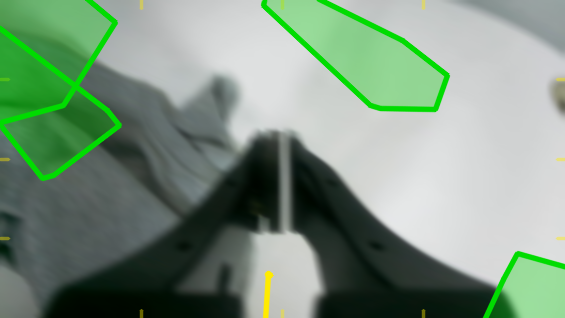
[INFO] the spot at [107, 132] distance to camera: 27 cm
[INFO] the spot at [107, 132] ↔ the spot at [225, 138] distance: 13 cm
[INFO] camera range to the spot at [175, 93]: 29 cm
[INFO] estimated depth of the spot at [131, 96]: 28 cm
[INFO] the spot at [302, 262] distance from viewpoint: 26 cm
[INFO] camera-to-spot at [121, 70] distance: 30 cm
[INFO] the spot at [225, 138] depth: 28 cm
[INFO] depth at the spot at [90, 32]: 30 cm
